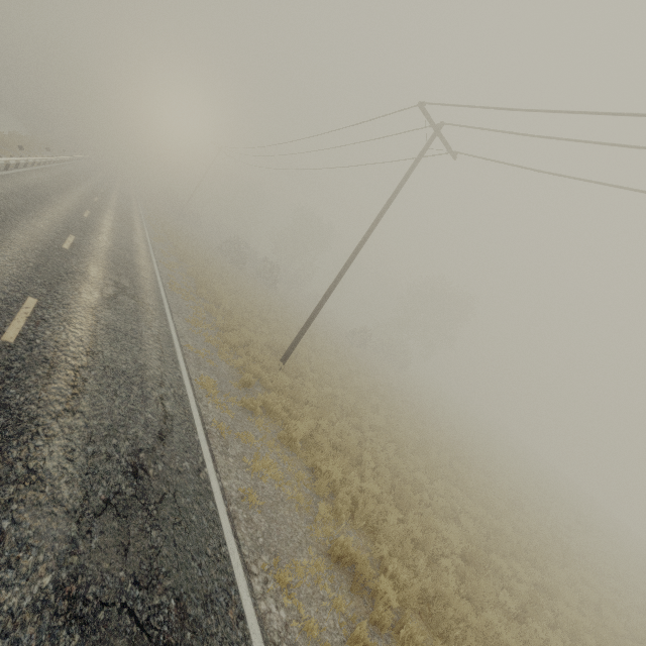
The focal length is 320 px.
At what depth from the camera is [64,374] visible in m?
6.02

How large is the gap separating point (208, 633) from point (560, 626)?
10.5 m

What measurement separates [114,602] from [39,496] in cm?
158

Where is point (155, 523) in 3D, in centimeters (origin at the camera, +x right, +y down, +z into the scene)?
(-236, 283, 457)

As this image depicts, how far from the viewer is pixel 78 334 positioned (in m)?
7.43

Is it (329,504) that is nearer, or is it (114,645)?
(114,645)

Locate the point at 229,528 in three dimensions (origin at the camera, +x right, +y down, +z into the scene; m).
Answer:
(-1.53, 3.37, 5.30)

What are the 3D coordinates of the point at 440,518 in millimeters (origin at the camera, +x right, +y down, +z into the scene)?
(3845, 6387, 10562)

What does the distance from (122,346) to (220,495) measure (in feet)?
15.3

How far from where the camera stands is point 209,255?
3134 cm

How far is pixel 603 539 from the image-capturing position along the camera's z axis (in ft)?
72.2

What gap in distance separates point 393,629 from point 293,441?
4.54m

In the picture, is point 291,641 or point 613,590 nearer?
point 291,641

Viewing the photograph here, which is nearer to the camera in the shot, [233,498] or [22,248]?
[233,498]

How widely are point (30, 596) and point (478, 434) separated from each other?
34.1 metres

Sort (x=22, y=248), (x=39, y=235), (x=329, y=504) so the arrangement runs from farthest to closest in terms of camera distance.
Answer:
(x=39, y=235), (x=22, y=248), (x=329, y=504)

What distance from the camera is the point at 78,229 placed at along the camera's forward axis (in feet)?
47.9

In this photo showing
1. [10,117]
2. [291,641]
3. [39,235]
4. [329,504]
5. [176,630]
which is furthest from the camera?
[10,117]

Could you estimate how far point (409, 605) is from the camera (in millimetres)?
6121

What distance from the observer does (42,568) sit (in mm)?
3367

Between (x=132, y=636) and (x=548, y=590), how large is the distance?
485 inches

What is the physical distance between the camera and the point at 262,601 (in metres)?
4.67

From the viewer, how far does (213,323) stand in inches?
589
